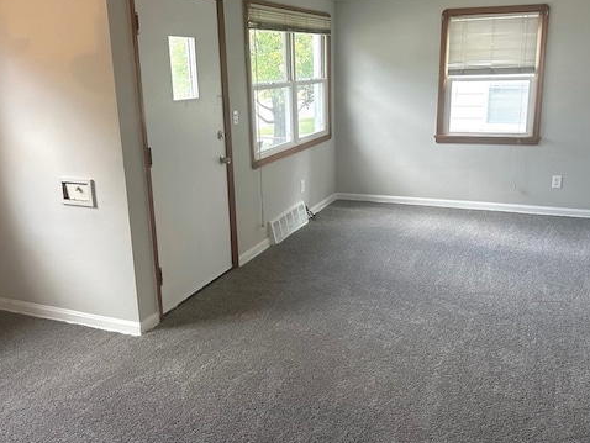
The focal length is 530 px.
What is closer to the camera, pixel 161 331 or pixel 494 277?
pixel 161 331

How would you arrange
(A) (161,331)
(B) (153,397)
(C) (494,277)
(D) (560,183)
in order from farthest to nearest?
(D) (560,183) > (C) (494,277) > (A) (161,331) > (B) (153,397)

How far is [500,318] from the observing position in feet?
10.5

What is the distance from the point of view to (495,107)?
519cm

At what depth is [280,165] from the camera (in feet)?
15.3

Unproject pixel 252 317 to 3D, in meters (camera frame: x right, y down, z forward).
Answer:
(-0.26, 0.60, 3.31)

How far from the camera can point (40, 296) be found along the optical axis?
3.39 metres

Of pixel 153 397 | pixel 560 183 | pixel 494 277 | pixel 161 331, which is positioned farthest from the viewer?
pixel 560 183

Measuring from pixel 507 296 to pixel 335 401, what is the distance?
162 centimetres

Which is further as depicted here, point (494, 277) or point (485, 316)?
point (494, 277)

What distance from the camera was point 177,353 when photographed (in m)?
2.93

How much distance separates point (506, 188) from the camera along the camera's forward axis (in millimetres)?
5325

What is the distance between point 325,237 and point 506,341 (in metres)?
2.09

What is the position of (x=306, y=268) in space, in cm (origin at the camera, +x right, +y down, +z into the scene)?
(9, 36, 407)

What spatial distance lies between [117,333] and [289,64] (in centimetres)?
271

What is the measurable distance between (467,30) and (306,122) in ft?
5.95

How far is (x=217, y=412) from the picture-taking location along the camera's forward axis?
244cm

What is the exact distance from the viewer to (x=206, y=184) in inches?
143

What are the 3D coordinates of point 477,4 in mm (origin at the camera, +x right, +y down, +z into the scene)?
(1743, -2080, 4922)

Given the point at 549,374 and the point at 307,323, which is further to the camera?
the point at 307,323

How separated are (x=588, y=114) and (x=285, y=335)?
3.71 meters

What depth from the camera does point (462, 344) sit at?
2920mm

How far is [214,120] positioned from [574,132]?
3.48 metres
